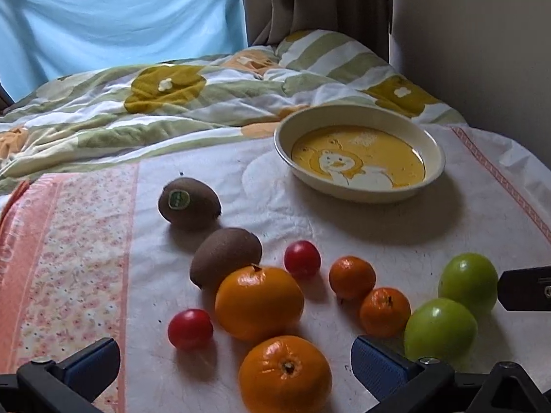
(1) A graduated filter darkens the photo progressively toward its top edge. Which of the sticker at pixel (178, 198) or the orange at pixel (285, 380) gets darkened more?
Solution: The sticker.
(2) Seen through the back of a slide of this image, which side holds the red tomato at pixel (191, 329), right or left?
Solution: Right.
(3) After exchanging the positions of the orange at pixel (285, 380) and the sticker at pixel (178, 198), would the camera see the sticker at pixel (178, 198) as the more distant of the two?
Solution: No.
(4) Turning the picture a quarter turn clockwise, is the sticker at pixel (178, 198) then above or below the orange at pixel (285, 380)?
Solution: Above.
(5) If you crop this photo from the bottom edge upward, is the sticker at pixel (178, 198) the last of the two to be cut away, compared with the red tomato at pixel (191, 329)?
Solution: Yes.
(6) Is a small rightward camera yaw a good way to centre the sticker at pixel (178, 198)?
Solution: No.
